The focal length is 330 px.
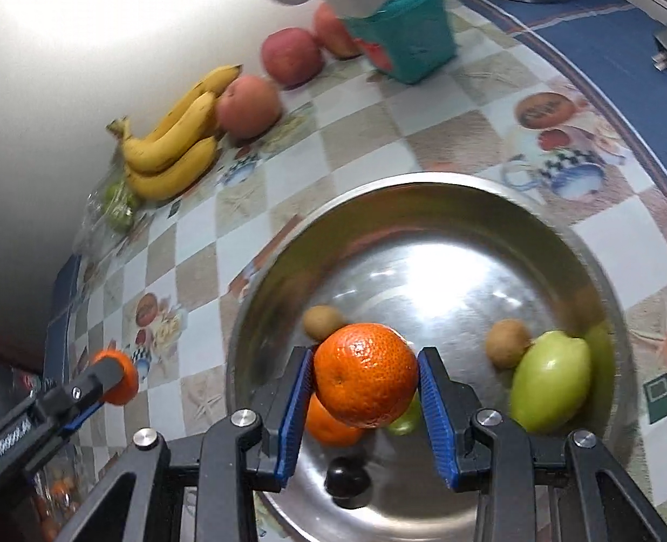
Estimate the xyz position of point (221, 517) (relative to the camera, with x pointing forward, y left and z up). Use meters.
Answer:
(0.047, 0.022, -0.046)

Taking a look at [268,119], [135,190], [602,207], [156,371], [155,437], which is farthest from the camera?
[135,190]

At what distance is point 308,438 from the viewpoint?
0.659 ft

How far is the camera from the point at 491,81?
0.227 m

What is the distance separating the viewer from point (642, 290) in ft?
0.420

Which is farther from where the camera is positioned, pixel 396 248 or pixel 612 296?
pixel 396 248

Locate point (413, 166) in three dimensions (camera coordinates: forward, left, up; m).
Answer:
(0.232, -0.059, 0.078)

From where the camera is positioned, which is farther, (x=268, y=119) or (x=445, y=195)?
(x=268, y=119)

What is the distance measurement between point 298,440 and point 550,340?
0.394 ft

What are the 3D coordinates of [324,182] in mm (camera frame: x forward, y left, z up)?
(270, 9, 74)

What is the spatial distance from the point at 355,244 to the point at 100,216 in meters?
0.551

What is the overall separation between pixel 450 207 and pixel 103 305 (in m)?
0.495

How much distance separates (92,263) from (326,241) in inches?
21.50

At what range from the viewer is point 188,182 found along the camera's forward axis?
37.9 centimetres

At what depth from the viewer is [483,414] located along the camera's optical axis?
75 millimetres

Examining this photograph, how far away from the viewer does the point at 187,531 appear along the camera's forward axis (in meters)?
0.218

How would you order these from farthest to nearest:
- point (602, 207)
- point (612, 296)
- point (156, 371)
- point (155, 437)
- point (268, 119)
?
1. point (268, 119)
2. point (156, 371)
3. point (602, 207)
4. point (612, 296)
5. point (155, 437)

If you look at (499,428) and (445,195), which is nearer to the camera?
(499,428)

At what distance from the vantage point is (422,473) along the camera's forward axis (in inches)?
6.31

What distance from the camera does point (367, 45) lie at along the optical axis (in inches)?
9.98

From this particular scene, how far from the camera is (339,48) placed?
0.315 meters

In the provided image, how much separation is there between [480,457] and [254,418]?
0.190 ft

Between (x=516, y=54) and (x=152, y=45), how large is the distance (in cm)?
45.8
